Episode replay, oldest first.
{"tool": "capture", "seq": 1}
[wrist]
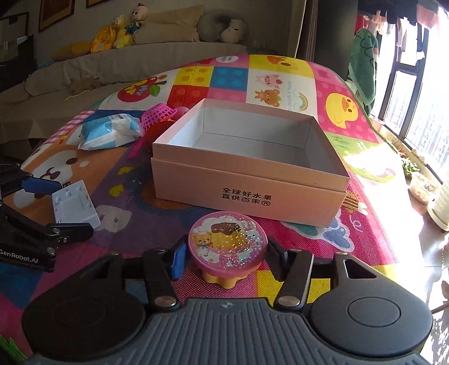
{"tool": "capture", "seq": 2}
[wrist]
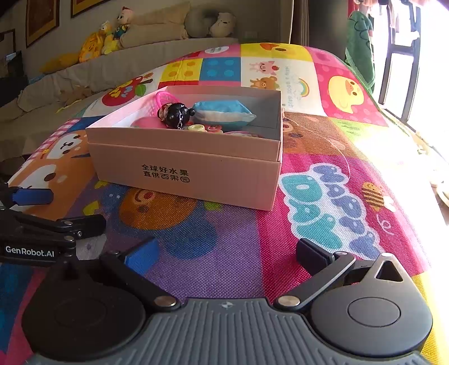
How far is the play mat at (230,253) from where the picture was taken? 151 millimeters
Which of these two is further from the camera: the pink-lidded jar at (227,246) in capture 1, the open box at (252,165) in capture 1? the open box
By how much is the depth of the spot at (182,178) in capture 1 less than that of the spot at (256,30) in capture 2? 828 millimeters
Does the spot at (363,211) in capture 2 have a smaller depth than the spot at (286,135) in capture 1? yes
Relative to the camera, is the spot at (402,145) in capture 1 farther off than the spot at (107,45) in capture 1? yes
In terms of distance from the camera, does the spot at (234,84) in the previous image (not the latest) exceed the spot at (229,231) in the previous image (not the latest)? yes
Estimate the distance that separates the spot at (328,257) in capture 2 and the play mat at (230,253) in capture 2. 78 millimeters
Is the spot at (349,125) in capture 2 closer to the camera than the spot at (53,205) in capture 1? no
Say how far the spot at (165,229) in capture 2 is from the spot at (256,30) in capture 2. 1366 millimeters
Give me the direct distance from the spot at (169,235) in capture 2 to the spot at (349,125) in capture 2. 428 millimeters
